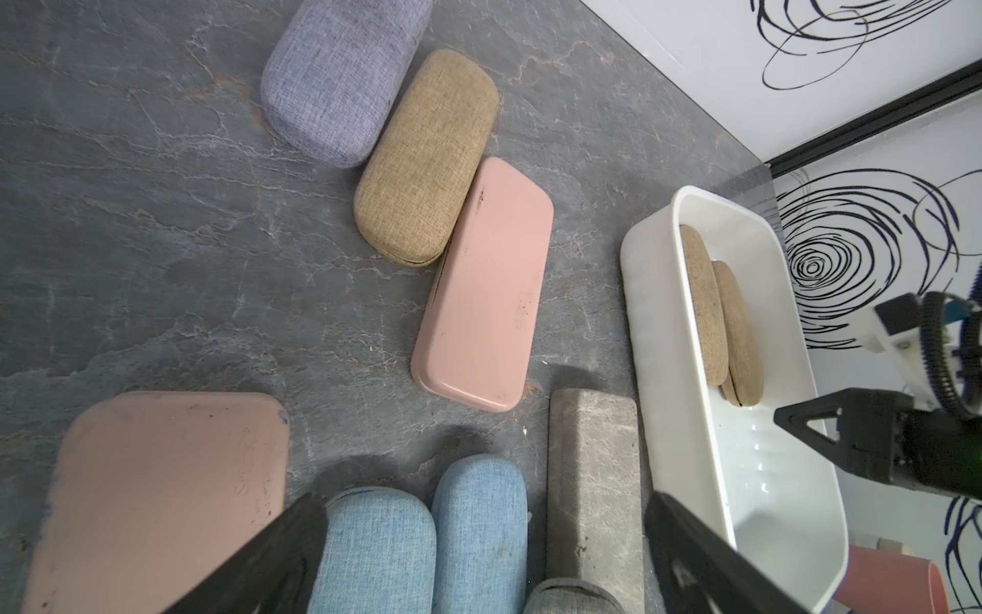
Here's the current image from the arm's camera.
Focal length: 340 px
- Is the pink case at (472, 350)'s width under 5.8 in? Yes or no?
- yes
